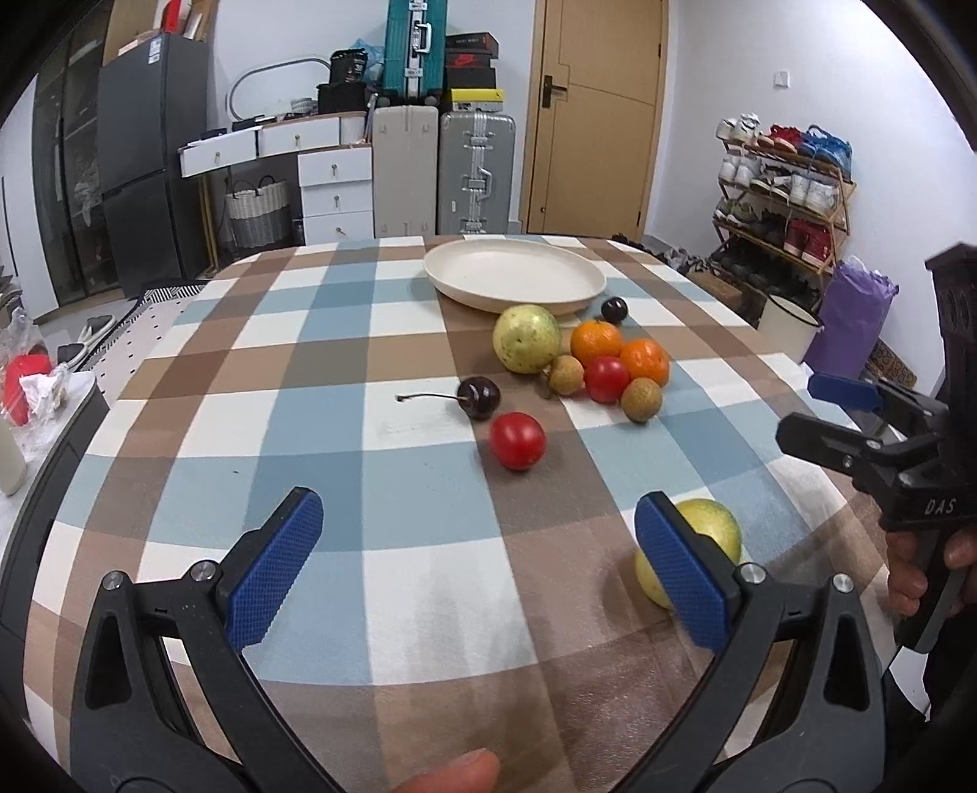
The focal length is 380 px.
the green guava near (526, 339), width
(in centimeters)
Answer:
5 cm
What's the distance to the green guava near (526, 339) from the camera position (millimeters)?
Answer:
247 mm
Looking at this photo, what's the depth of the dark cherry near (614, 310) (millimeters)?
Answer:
346 mm
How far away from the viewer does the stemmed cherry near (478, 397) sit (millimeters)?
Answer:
226 mm
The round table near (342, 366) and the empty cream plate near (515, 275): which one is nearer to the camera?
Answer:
the round table
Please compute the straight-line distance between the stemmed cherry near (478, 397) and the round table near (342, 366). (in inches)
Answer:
5 in
